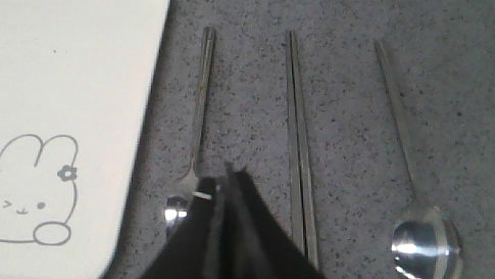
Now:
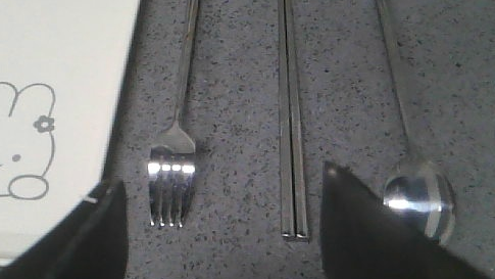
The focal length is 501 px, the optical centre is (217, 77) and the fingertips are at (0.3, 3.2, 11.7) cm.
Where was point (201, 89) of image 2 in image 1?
[214, 138]
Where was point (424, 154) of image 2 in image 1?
[430, 200]
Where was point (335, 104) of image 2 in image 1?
[342, 152]
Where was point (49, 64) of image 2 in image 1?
[72, 117]
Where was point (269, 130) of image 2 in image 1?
[280, 177]
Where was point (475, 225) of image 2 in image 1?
[482, 268]
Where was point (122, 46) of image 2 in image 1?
[141, 100]
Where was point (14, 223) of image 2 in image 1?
[39, 268]
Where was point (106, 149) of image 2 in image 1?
[126, 197]
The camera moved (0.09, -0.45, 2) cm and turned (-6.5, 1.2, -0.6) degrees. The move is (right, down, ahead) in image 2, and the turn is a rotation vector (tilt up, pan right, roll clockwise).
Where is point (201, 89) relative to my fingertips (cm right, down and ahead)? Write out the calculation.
Same point in image 1: (214, 138)
Lens distortion: small
Corrected for the turn = (214, 138) rotated by (6.5, -1.2, 0.6) degrees = (203, 81)
Parallax in y = 81 - 89 = -8 px, too small to triangulate
Estimated depth: about 30.4 cm
Right of the camera = (x - centre x) * depth / focal length = (201 - 217) * 30.4 / 501 = -1.0 cm
Down from the camera = (y - centre y) * depth / focal length = (89 - 77) * 30.4 / 501 = 0.7 cm
From the fingertips = (right, down, depth) - fingertips = (-1.0, 0.7, 30.4) - (0.3, 3.2, 11.7) = (-1.3, -2.5, 18.7) cm
Would the fingertips close on that exact spot? no
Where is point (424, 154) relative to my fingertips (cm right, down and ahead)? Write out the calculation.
Same point in image 1: (430, 200)
Lens distortion: small
Corrected for the turn = (430, 200) rotated by (6.5, -1.2, 0.6) degrees = (412, 142)
Parallax in x = 412 - 424 = -12 px
Pixels from centre = 412 - 217 = 195 px
Depth = (focal length * move right - pixels from centre * move ahead) / parallax = (501 * 0.09 - 195 * 2) / (-12) = (45.09 - 390) / (-12) = -344.91 / (-12) = 28.7 cm
Right of the camera = (x - centre x) * depth / focal length = (424 - 217) * 28.7 / 501 = 11.9 cm
Down from the camera = (y - centre y) * depth / focal length = (154 - 77) * 28.7 / 501 = 4.4 cm
From the fingertips = (right, down, depth) - fingertips = (11.9, 4.4, 28.7) - (0.3, 3.2, 11.7) = (11.6, 1.2, 17.0) cm
Would the fingertips close on that exact spot? no
